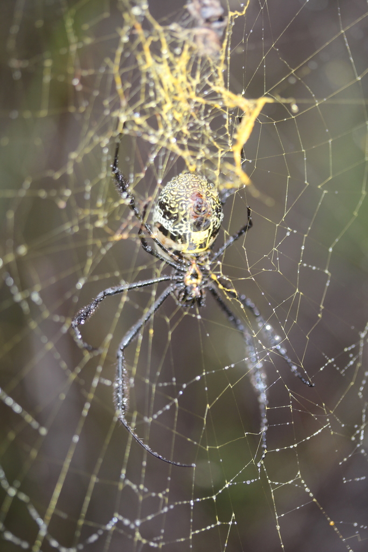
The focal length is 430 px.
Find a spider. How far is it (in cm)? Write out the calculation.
Position in the image: (187, 275)
Opposite edges: (118, 137), (193, 466)
Size in the image = √((193 − 118)² + (466 − 137)²) = 337 px
Real size ≈ 8.2 cm
Distance from the camera = focal length × real size ÷ size in the image = 430 × 8.2 ÷ 337 = 10.5 cm
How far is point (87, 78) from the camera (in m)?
0.157
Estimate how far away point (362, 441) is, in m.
0.128
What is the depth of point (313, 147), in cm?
11.8
